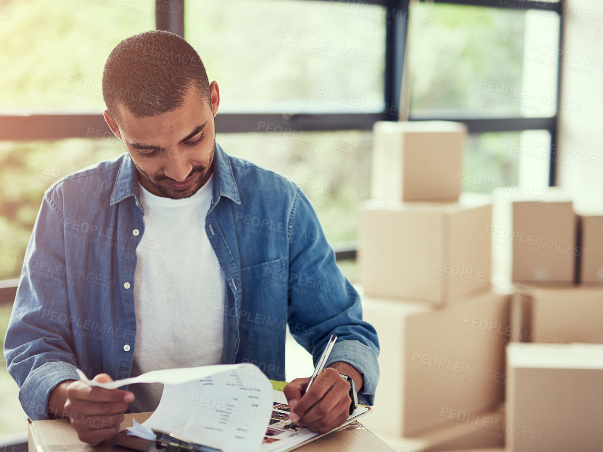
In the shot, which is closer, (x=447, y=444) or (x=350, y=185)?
(x=447, y=444)

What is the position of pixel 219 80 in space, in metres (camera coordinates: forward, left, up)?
(2.39, 0.32, 0.56)

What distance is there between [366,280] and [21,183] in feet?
3.99

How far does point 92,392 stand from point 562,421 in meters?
1.59

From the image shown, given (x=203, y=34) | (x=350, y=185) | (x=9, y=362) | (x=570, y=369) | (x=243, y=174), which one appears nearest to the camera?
(x=9, y=362)

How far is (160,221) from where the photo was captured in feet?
4.07

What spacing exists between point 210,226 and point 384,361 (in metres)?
1.08

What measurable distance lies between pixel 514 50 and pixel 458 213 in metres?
1.55

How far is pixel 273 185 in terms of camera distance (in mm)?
1317

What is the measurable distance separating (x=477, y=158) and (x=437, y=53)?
551 millimetres

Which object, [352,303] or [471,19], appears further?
[471,19]

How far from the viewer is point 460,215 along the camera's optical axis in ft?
6.95

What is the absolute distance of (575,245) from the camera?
2.41 metres

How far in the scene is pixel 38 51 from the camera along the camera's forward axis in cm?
200

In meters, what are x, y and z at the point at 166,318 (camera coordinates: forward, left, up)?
(1.22, 0.27, -0.18)

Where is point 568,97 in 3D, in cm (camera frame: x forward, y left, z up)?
(311, -133, 64)

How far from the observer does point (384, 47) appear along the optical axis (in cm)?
273

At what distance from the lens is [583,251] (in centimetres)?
240

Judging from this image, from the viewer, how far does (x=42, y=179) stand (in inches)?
78.9

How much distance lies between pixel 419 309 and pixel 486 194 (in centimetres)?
139

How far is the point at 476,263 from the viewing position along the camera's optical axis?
7.41 feet

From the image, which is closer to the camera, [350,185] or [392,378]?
[392,378]

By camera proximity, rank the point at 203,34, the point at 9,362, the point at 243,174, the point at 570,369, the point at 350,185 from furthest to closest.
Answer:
the point at 350,185
the point at 203,34
the point at 570,369
the point at 243,174
the point at 9,362
